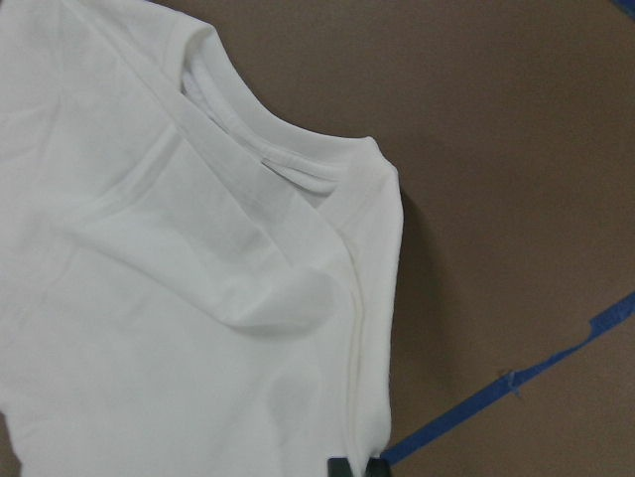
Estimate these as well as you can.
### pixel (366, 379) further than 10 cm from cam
yes

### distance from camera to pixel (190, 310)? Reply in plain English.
Looks like 31.3 cm.

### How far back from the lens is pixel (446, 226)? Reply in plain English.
Approximately 27.9 cm.

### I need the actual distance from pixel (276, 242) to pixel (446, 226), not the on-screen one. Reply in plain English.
The distance is about 10.8 cm.

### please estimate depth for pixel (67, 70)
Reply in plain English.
It's 33.0 cm away.

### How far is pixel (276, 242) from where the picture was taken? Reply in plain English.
The camera is 29.8 cm from pixel (276, 242).

